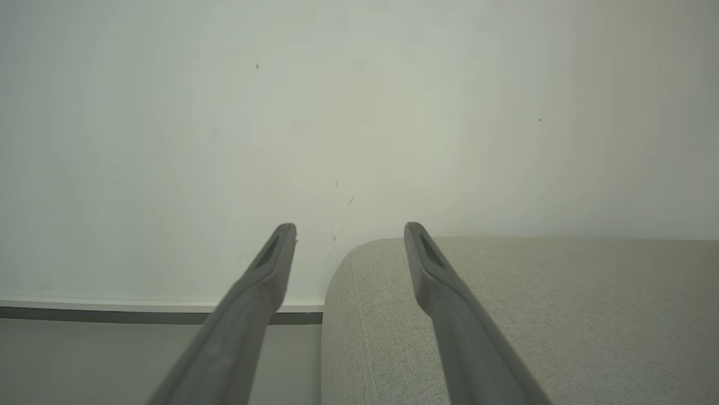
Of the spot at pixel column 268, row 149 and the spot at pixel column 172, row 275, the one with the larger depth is the spot at pixel column 172, row 275.
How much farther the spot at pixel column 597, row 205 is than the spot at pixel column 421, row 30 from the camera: 17.7 cm.
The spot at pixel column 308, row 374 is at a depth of 58.9 cm.
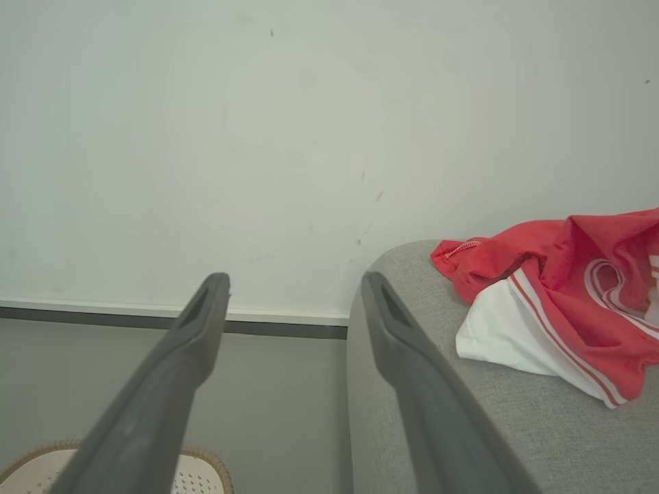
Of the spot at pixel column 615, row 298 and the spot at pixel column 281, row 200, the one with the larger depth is the spot at pixel column 281, row 200.
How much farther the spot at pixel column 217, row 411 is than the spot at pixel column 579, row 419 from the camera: 36.6 cm.
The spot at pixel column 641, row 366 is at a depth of 22.4 cm.
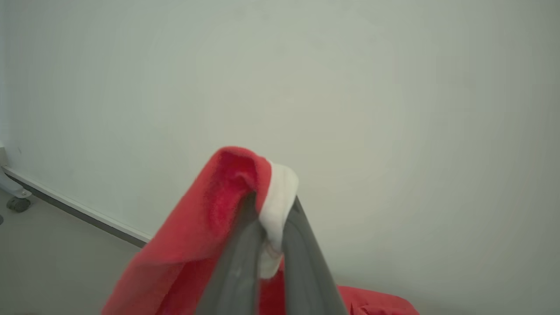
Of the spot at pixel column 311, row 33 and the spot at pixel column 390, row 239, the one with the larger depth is the spot at pixel column 390, row 239.
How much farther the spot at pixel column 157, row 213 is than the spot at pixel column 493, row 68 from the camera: 16.7 cm.
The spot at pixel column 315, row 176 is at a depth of 50.7 cm.
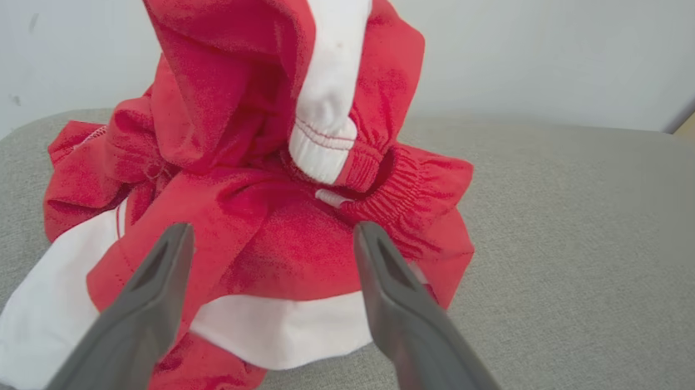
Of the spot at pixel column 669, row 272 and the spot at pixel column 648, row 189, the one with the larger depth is the spot at pixel column 648, row 189.
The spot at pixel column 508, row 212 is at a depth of 30.8 cm.
